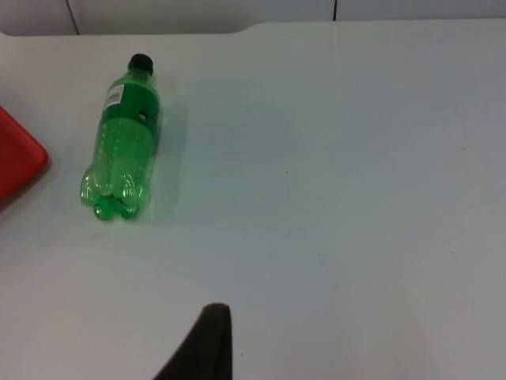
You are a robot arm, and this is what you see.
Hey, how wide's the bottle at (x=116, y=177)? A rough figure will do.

6 cm

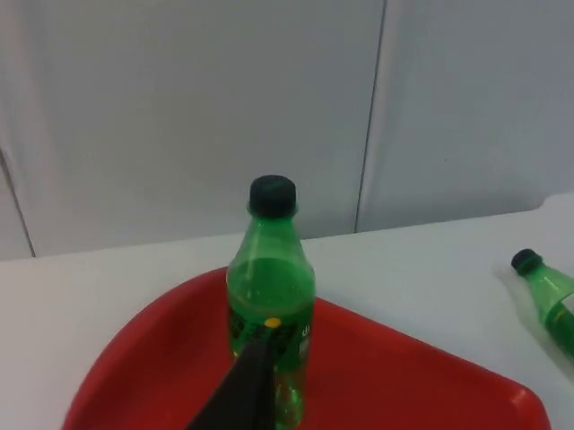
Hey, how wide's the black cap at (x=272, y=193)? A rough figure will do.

3 cm

